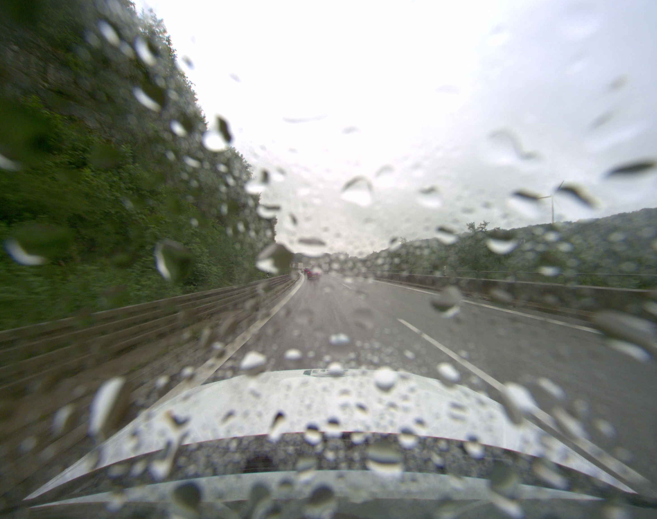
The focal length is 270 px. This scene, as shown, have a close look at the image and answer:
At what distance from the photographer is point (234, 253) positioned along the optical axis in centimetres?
1689

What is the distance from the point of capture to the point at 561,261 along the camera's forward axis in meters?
24.9

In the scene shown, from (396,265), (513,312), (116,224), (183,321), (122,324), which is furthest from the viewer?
(396,265)

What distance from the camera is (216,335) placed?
596 centimetres

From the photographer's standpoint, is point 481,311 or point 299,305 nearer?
point 481,311

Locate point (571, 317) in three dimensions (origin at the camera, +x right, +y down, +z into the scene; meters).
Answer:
(6.89, 1.63, 7.90)

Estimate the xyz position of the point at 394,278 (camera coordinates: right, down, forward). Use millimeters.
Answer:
(6782, 1952, 28190)

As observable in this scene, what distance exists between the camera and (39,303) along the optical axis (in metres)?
3.78

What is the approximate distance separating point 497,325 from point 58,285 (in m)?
9.32

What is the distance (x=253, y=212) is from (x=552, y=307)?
48.4 m

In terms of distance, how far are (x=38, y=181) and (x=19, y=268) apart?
2122 mm

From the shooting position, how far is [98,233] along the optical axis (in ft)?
23.1

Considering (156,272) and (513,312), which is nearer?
(156,272)

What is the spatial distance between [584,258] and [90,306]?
31296 mm

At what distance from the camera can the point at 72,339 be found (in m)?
3.42

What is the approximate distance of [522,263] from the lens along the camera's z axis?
32.2 metres

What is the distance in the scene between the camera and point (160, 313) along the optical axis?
514 centimetres

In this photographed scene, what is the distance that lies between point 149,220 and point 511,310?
12.1 m

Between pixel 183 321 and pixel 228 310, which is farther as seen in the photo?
pixel 228 310

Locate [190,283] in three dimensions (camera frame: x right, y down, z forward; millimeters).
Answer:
(-4578, 777, 8927)

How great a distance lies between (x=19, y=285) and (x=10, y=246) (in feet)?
2.74

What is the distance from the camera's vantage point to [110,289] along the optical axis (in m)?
4.76

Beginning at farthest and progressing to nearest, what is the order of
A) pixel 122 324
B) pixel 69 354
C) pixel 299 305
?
pixel 299 305 → pixel 122 324 → pixel 69 354
